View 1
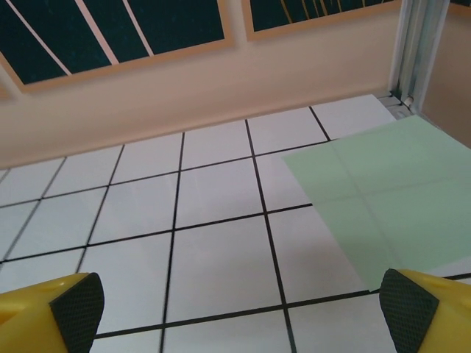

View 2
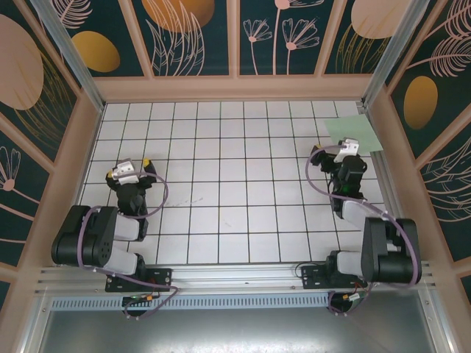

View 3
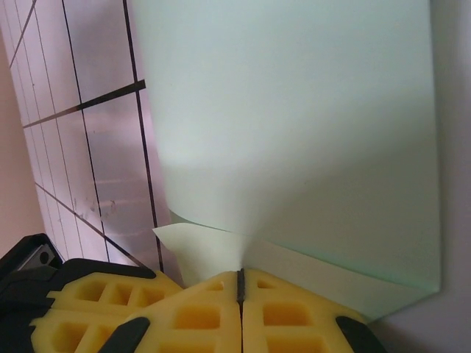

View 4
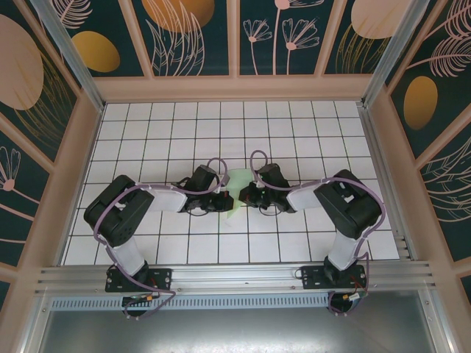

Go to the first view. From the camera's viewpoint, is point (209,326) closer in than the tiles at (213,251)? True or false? True
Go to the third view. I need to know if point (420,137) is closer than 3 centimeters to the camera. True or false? False
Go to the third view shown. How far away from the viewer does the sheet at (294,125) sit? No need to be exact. Roughly 7 centimeters.
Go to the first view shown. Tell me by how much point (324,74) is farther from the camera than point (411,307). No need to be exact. 37 centimeters more distance.
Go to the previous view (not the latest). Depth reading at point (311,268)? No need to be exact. Approximately 7 centimeters.
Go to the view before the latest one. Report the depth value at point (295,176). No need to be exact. Somewhere near 7 centimeters.
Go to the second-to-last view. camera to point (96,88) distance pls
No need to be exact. 18 centimeters from the camera.
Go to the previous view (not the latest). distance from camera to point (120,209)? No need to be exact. Its depth is about 19 centimeters.
